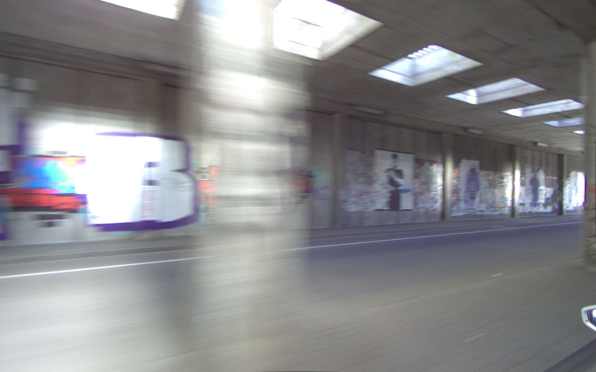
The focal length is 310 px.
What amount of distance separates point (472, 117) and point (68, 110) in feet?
53.1

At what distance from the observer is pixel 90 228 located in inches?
331

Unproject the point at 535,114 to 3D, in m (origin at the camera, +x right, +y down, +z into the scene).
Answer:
(10.70, -3.24, 13.93)

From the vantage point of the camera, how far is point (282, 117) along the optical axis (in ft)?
6.48

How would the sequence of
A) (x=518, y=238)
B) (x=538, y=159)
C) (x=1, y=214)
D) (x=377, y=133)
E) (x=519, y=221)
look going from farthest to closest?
(x=538, y=159) > (x=519, y=221) > (x=377, y=133) > (x=518, y=238) > (x=1, y=214)

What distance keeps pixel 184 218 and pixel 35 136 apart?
423cm

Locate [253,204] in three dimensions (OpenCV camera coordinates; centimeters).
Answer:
(-28, 10, 185)

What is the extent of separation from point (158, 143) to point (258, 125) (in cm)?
847

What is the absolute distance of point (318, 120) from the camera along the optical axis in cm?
1225

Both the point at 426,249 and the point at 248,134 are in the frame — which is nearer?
the point at 248,134

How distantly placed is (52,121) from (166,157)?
2.86 metres

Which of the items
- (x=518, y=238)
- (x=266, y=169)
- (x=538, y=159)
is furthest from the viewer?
(x=538, y=159)

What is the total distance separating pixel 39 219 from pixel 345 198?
1003 centimetres

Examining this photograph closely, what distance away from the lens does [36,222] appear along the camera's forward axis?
7826mm

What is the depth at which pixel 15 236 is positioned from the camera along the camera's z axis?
300 inches

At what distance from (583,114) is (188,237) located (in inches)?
380

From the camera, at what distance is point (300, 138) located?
38.8 feet

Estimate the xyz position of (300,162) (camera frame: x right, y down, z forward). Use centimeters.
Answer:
(-1, -94, 1179)

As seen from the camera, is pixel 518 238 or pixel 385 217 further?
pixel 385 217

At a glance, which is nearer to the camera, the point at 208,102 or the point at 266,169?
the point at 208,102

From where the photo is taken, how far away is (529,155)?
21.3 m

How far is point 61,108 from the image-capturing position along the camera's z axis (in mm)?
8064

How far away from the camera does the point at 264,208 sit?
1899 millimetres
